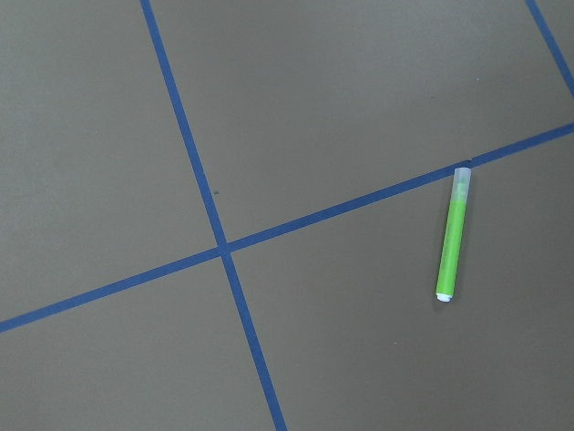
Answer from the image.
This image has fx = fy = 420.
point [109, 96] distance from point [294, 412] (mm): 384
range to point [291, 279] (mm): 425
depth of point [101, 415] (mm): 409
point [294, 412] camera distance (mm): 404
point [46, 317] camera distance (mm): 427
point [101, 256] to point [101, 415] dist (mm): 156
